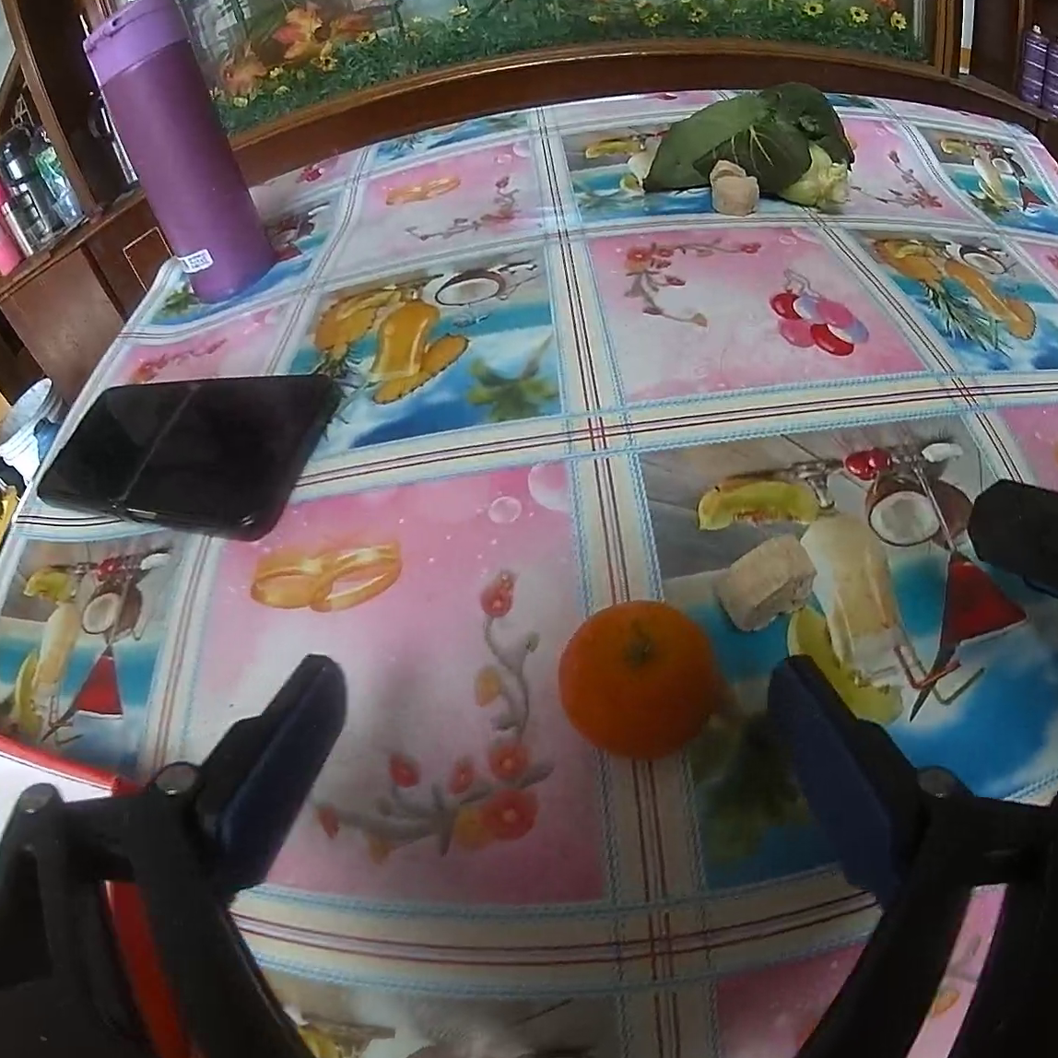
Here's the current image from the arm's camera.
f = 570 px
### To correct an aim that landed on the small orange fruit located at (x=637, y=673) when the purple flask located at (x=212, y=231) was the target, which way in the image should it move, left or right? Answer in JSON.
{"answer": "left"}

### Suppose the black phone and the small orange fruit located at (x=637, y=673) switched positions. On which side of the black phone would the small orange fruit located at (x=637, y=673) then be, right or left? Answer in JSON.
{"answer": "left"}

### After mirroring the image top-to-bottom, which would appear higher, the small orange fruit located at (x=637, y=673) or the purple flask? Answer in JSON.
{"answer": "the small orange fruit"}

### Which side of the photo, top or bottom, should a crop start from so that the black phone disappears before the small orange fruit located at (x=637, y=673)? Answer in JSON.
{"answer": "top"}

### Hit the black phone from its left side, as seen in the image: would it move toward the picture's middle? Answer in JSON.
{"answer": "yes"}

